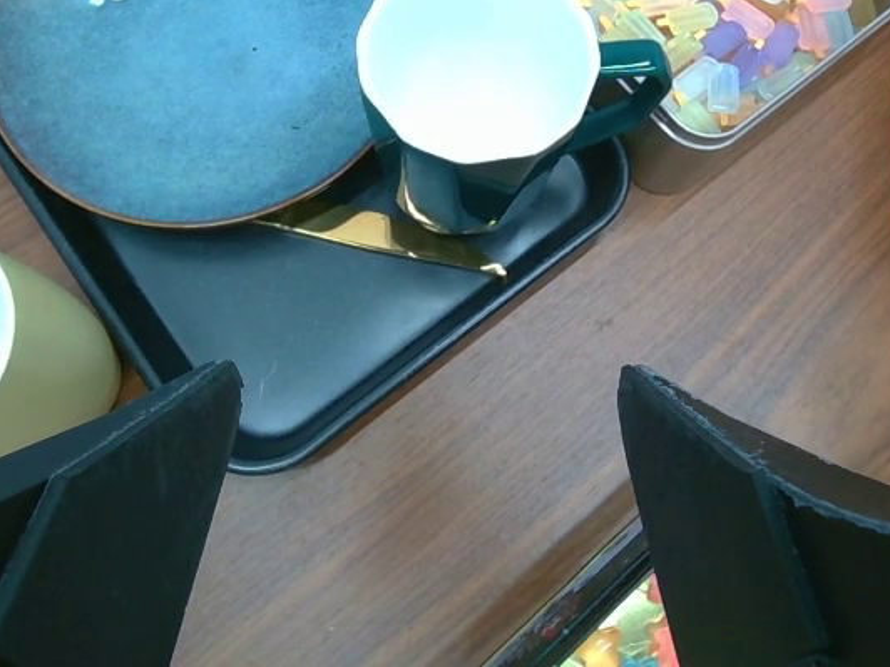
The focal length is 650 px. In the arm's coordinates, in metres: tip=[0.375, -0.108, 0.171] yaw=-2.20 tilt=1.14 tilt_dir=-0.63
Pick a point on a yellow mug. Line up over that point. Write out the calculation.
Yellow mug: pixel (15, 358)
Going straight down, the gripper lands at: (439, 427)
Offset right in the image ≈ -0.133 m
Offset up in the image ≈ 0.015 m
Image right, in the arm's axes = (cos(yaw), sin(yaw)) = (cos(-2.20), sin(-2.20)) = (-0.589, -0.808)
Image up, in the arm's axes = (-sin(yaw), cos(yaw)) = (0.808, -0.589)
Move = offset right × image right + offset up × image up = -0.133 × (-0.589, -0.808) + 0.015 × (0.808, -0.589) = (0.090, 0.099) m
New position = tip + move = (0.375, -0.108) + (0.090, 0.099) = (0.465, -0.009) m
Length of the move = √(0.090² + 0.099²) = 0.134 m
Lined up before moving (within 0.02 m)? 0.134 ≥ 0.02, so no
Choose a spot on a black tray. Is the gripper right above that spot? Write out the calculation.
Black tray: pixel (325, 325)
Going straight down, the gripper lands at: (439, 427)
Offset right in the image ≈ -0.054 m
Offset up in the image ≈ 0.047 m
Image right, in the arm's axes = (cos(yaw), sin(yaw)) = (cos(-2.20), sin(-2.20)) = (-0.589, -0.808)
Image up, in the arm's axes = (-sin(yaw), cos(yaw)) = (0.808, -0.589)
Move = offset right × image right + offset up × image up = -0.054 × (-0.589, -0.808) + 0.047 × (0.808, -0.589) = (0.070, 0.016) m
New position = tip + move = (0.375, -0.108) + (0.070, 0.016) = (0.445, -0.092) m
Length of the move = √(0.070² + 0.016²) = 0.072 m
Lined up (within 0.02 m)? 0.072 ≥ 0.02, so no
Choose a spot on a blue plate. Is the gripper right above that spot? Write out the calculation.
Blue plate: pixel (169, 61)
Going straight down, the gripper lands at: (439, 427)
Offset right in the image ≈ -0.140 m
Offset up in the image ≈ 0.182 m
Image right, in the arm's axes = (cos(yaw), sin(yaw)) = (cos(-2.20), sin(-2.20)) = (-0.589, -0.808)
Image up, in the arm's axes = (-sin(yaw), cos(yaw)) = (0.808, -0.589)
Move = offset right × image right + offset up × image up = -0.140 × (-0.589, -0.808) + 0.182 × (0.808, -0.589) = (0.230, 0.006) m
New position = tip + move = (0.375, -0.108) + (0.230, 0.006) = (0.605, -0.102) m
Length of the move = √(0.230² + 0.006²) = 0.230 m
Lined up (within 0.02 m)? 0.230 ≥ 0.02, so no
